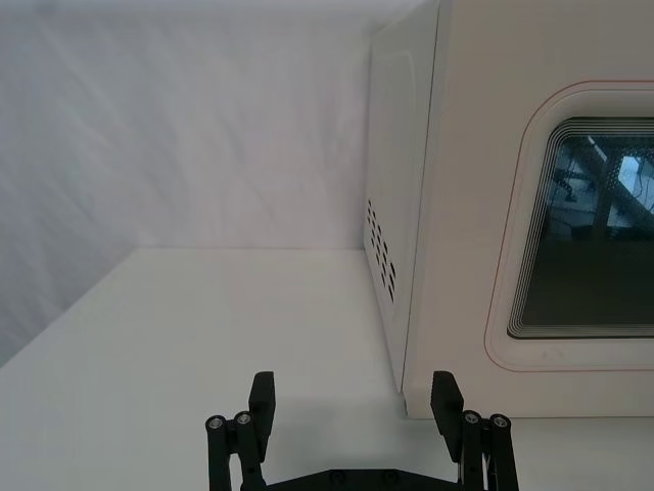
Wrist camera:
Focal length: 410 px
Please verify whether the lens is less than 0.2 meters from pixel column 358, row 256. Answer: No
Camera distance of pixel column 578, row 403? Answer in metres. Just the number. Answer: 0.261
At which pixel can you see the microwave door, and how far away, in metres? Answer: column 531, row 204, 0.203 meters
